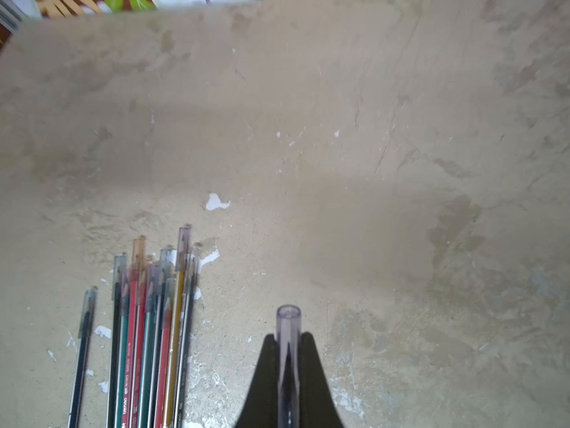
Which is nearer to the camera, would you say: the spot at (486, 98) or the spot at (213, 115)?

spot at (486, 98)

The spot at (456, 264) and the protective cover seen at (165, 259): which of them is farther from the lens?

protective cover seen at (165, 259)

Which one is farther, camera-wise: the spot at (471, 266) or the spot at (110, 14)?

spot at (110, 14)

